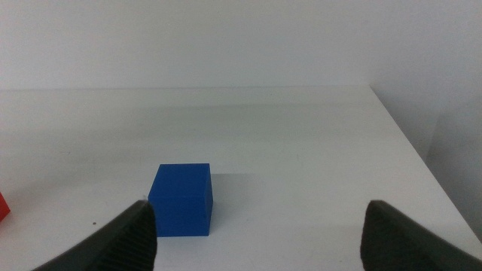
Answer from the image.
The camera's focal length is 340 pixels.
Relative to the gripper, the blue cube seen at (181, 190) is on the left.
Along where the gripper points, the separation between its tips and the blue cube seen at (181, 190) is 160 mm.
